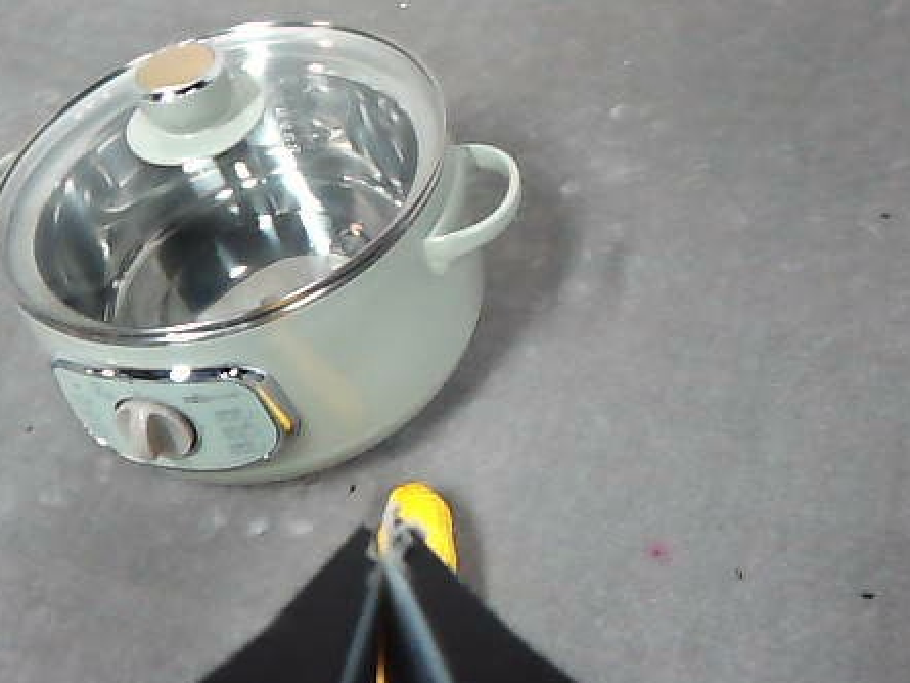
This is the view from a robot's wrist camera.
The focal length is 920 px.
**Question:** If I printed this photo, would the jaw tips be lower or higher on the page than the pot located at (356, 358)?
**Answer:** lower

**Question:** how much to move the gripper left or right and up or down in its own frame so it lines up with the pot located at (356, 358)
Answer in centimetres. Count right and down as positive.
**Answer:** [-1.7, 7.9]

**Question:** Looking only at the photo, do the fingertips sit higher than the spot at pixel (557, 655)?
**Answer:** yes

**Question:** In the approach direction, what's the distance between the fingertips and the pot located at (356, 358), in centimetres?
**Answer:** 28.7

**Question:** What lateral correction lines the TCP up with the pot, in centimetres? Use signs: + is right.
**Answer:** -1.7

